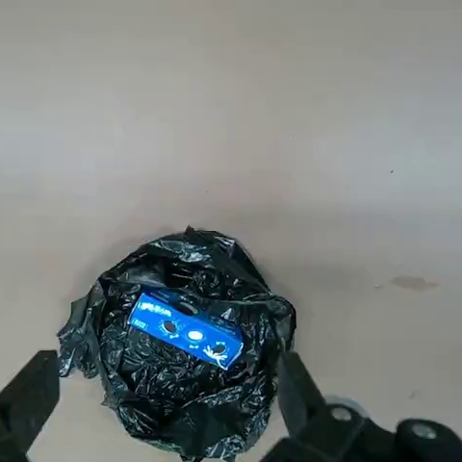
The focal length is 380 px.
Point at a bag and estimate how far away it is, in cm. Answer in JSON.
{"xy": [190, 376], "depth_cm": 63.7}
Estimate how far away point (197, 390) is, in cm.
63.9
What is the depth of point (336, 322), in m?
0.637
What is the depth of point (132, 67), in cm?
56.9
